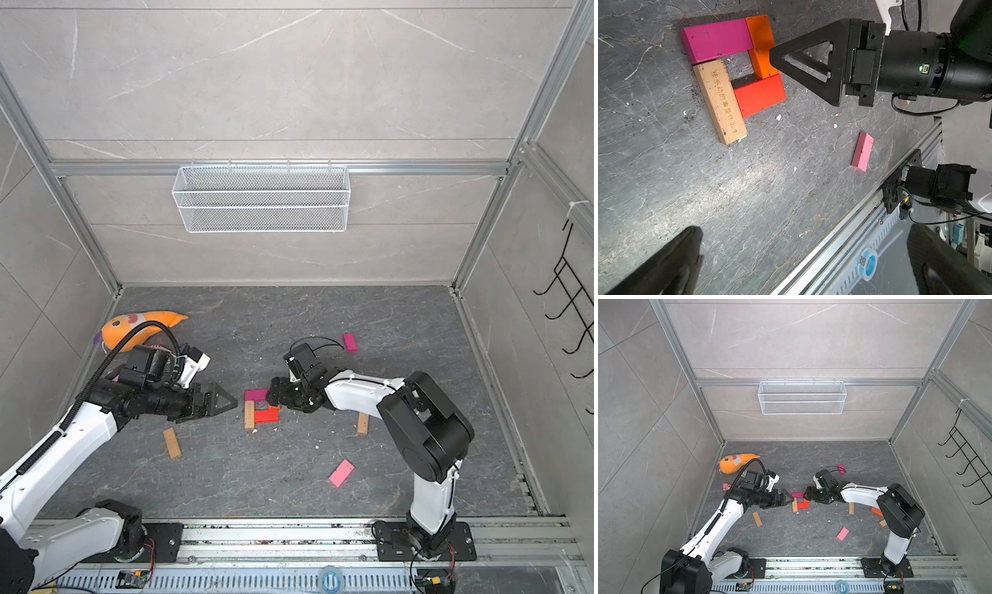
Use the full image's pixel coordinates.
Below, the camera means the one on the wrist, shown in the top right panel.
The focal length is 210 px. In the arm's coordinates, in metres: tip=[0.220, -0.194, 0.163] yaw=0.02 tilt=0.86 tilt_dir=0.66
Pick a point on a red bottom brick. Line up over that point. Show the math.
Red bottom brick: at (761, 95)
Spot straight below the gripper: (699, 175)
Error right in the picture ≈ 0.059 m
Error up in the picture ≈ 0.075 m
Picture right, in the arm's axes = (cos(yaw), sin(yaw)) = (cos(0.02), sin(0.02)) = (1.000, 0.020)
Picture up, in the arm's axes = (-sin(yaw), cos(yaw)) = (-0.020, 1.000)
Move = error right × picture right + error up × picture up = 0.059 × (1.000, 0.020) + 0.075 × (-0.020, 1.000) = (0.057, 0.076) m
New position = tip + move = (0.220, -0.194) + (0.057, 0.076) = (0.277, -0.118) m
Distance to move = √(0.057² + 0.076²) = 0.095 m
Already lined up (within 0.02 m)? 0.095 ≥ 0.02, so no
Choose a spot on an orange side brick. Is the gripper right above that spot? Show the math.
Orange side brick: at (762, 45)
Spot straight below the gripper: (699, 175)
Error right in the picture ≈ 0.060 m
Error up in the picture ≈ 0.125 m
Picture right, in the arm's axes = (cos(yaw), sin(yaw)) = (cos(0.02), sin(0.02)) = (1.000, 0.020)
Picture up, in the arm's axes = (-sin(yaw), cos(yaw)) = (-0.020, 1.000)
Move = error right × picture right + error up × picture up = 0.060 × (1.000, 0.020) + 0.125 × (-0.020, 1.000) = (0.057, 0.126) m
New position = tip + move = (0.220, -0.194) + (0.057, 0.126) = (0.277, -0.068) m
Distance to move = √(0.057² + 0.126²) = 0.138 m
Lined up (within 0.02 m)? 0.138 ≥ 0.02, so no
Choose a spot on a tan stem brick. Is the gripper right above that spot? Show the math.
Tan stem brick: at (721, 101)
Spot straight below the gripper: (699, 175)
Error right in the picture ≈ 0.015 m
Error up in the picture ≈ 0.067 m
Picture right, in the arm's axes = (cos(yaw), sin(yaw)) = (cos(0.02), sin(0.02)) = (1.000, 0.020)
Picture up, in the arm's axes = (-sin(yaw), cos(yaw)) = (-0.020, 1.000)
Move = error right × picture right + error up × picture up = 0.015 × (1.000, 0.020) + 0.067 × (-0.020, 1.000) = (0.014, 0.067) m
New position = tip + move = (0.220, -0.194) + (0.014, 0.067) = (0.234, -0.127) m
Distance to move = √(0.014² + 0.067²) = 0.068 m
Lined up (within 0.02 m)? 0.068 ≥ 0.02, so no
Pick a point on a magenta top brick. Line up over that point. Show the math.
Magenta top brick: at (718, 40)
Spot straight below the gripper: (699, 175)
Error right in the picture ≈ 0.011 m
Error up in the picture ≈ 0.119 m
Picture right, in the arm's axes = (cos(yaw), sin(yaw)) = (cos(0.02), sin(0.02)) = (1.000, 0.020)
Picture up, in the arm's axes = (-sin(yaw), cos(yaw)) = (-0.020, 1.000)
Move = error right × picture right + error up × picture up = 0.011 × (1.000, 0.020) + 0.119 × (-0.020, 1.000) = (0.009, 0.119) m
New position = tip + move = (0.220, -0.194) + (0.009, 0.119) = (0.229, -0.075) m
Distance to move = √(0.009² + 0.119²) = 0.119 m
Already lined up (within 0.02 m)? 0.119 ≥ 0.02, so no
